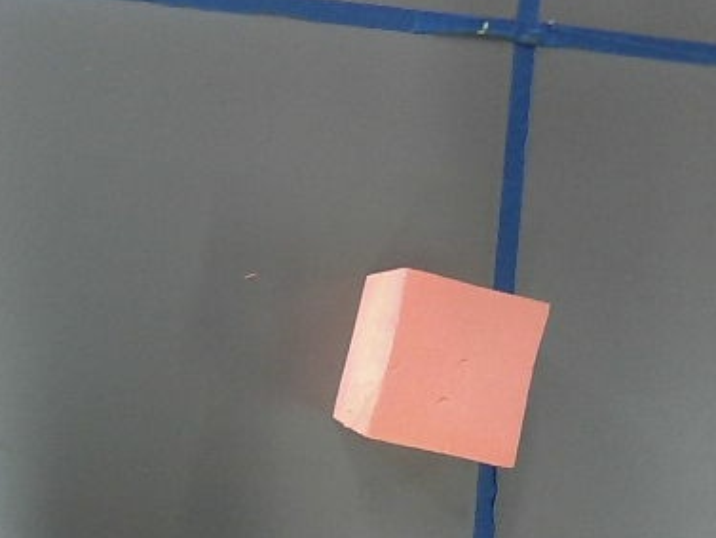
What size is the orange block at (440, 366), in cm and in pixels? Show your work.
Physical span ≈ 6.1 cm
Edge pixels: (422, 447), (460, 282)
Span in pixels = √((460 - 422)² + (447 - 282)²) = 169 px
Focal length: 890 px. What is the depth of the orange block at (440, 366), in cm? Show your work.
Distance from the camera = focal length · physical span / span in pixels = 890 · 6.1 / 169 = 32.1 cm
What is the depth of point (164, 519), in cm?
37.0
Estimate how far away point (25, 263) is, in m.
0.356
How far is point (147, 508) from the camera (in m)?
0.369
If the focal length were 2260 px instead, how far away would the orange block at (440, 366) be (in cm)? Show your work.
Distance from the camera = focal length · physical span / span in pixels = 2260 · 6.1 / 169 = 81.6 cm
